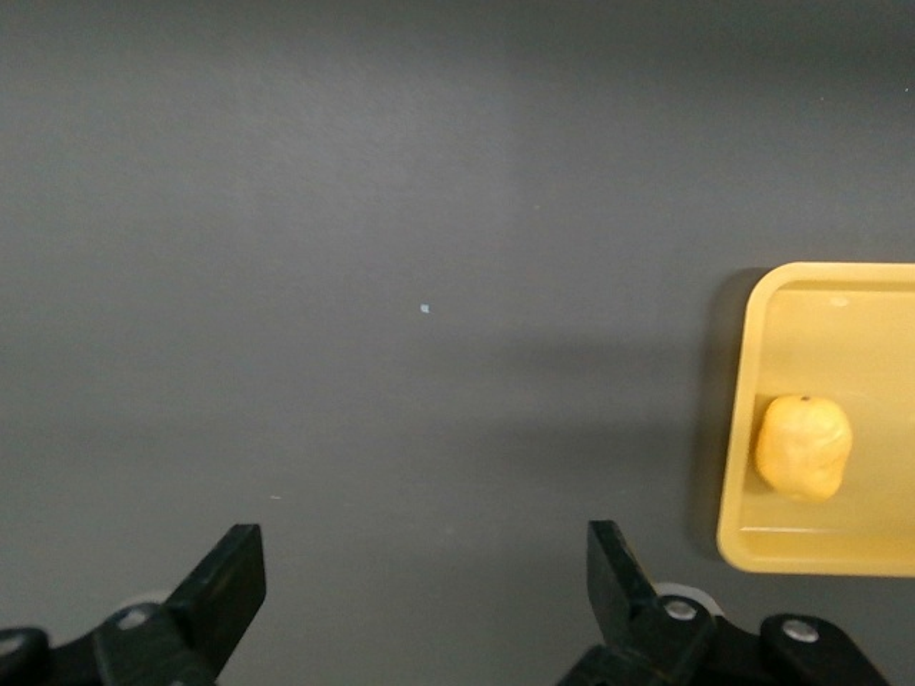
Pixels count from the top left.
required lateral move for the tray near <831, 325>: Right.
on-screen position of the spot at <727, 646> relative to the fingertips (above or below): Below.
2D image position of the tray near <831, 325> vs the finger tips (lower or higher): Higher.
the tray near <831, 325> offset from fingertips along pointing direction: 28.5 cm.
